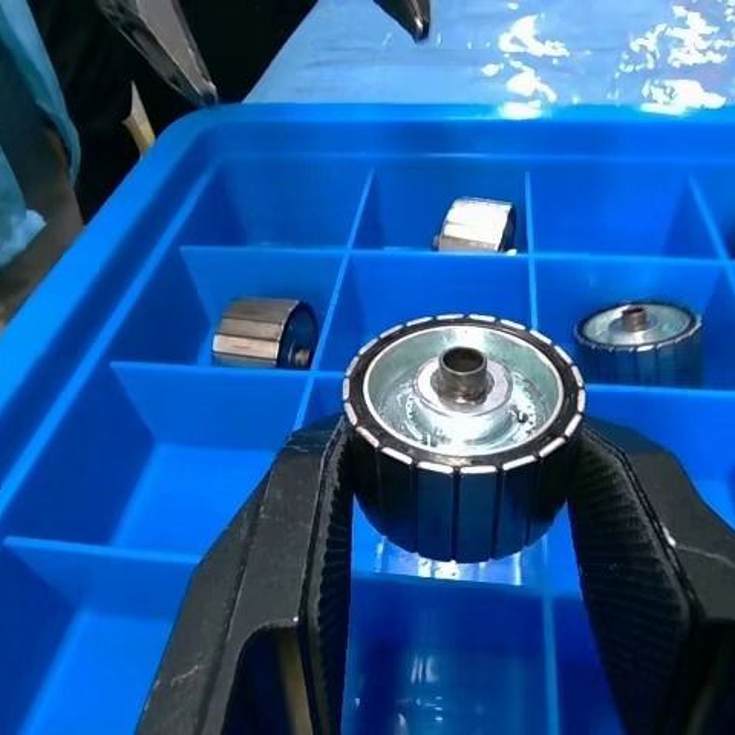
- Give me the width of the metal roller at <463, 406>, please.
- 0.030 metres.
- What's the z-distance of the metal roller at <463, 406> from the camera?
- 0.083 metres.
